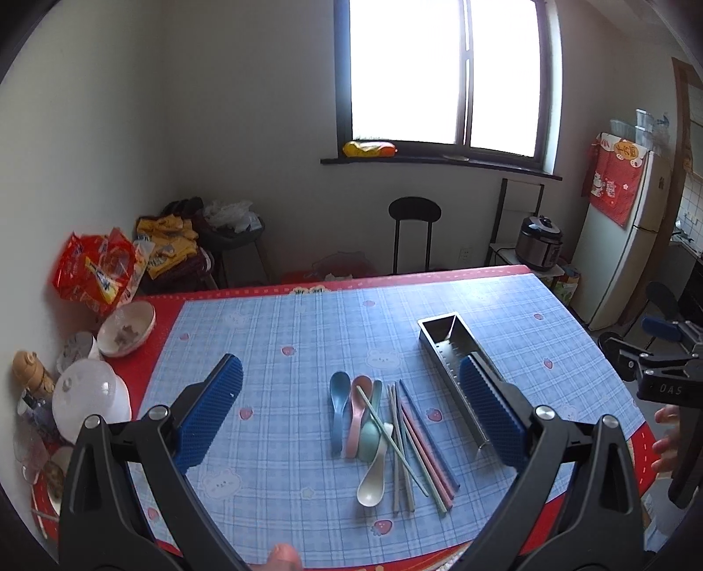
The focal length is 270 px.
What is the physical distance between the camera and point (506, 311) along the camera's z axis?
0.61 m

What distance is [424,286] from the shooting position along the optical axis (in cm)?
70.2

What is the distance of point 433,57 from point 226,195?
1323 millimetres

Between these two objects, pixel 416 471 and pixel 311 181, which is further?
pixel 311 181

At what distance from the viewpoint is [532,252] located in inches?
49.90

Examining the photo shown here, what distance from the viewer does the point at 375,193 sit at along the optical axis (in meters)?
1.32

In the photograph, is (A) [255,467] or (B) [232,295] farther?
(B) [232,295]

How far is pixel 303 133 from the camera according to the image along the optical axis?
3.666 ft

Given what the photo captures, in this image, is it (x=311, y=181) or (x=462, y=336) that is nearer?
(x=462, y=336)

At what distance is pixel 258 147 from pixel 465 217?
1186 millimetres

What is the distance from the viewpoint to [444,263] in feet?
5.34

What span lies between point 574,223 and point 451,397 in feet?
6.78

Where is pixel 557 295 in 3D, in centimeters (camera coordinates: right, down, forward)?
(142.8, 9.6, 148.3)

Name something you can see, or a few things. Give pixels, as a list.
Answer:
- white lidded pot (90, 400)
- empty perforated steel tray (453, 369)

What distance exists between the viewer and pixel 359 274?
1453 mm

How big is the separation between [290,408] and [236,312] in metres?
0.31

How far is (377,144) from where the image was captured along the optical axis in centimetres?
121.8

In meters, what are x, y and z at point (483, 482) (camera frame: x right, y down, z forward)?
(0.202, 0.306, 0.292)
